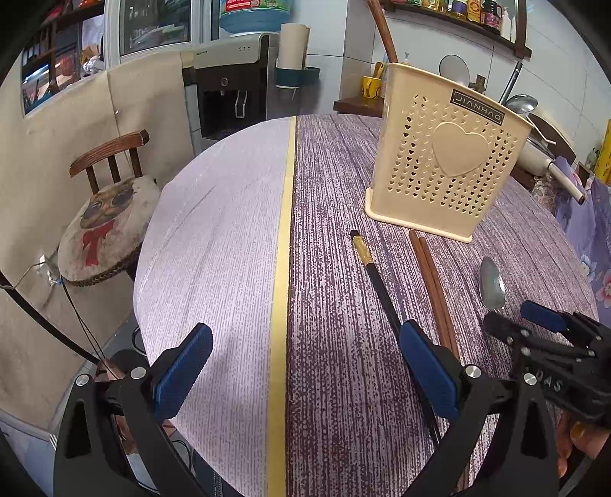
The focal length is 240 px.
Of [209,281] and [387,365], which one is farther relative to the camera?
[209,281]

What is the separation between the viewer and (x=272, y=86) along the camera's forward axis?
60.3 cm

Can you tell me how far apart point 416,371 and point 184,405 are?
0.129m

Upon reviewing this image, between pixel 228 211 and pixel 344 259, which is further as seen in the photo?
pixel 228 211

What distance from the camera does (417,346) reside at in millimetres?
91

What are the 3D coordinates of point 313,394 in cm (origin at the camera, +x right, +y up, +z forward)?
(0.4, -8.1, 12.0)

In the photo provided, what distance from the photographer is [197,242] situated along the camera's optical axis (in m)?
0.195

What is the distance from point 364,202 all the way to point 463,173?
11.4 cm

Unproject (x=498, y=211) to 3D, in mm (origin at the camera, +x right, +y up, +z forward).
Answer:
(307, 72, 276)

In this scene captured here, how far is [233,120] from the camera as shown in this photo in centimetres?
71.7

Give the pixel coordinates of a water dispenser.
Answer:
(229,88)

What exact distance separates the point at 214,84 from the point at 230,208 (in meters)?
0.713

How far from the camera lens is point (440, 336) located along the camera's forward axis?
0.145m

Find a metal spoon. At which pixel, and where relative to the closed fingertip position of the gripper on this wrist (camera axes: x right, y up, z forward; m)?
(491, 285), offset (0.166, 0.009, 0.029)

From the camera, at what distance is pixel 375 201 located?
0.719 ft

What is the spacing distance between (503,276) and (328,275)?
0.648ft

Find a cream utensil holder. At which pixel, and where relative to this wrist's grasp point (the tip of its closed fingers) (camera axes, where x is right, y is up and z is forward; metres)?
(444, 159), offset (0.118, 0.118, 0.031)

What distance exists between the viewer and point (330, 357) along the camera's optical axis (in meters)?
0.136

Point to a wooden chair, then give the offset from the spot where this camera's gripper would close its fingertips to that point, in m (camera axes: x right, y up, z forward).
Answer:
(110, 214), offset (-0.432, 0.127, 0.248)

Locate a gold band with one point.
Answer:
(362, 250)

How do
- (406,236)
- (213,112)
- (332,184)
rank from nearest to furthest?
(406,236)
(332,184)
(213,112)

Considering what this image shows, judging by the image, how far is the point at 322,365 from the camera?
132 millimetres
